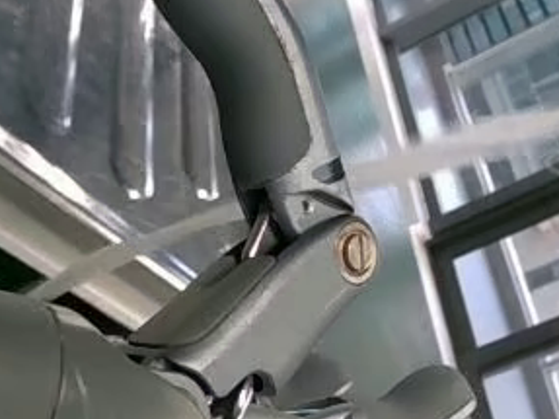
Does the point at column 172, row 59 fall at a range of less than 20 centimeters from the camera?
No
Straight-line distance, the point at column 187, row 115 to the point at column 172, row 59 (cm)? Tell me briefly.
The distance is about 2.8 centimeters.
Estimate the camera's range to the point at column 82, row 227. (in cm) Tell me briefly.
Around 26.0 centimeters.
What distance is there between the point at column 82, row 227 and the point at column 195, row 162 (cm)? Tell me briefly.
approx 11.2 centimeters
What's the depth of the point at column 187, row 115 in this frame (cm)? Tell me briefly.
Somewhere near 37.8 centimeters.
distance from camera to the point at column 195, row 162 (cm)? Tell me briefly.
36.6 centimeters or so.
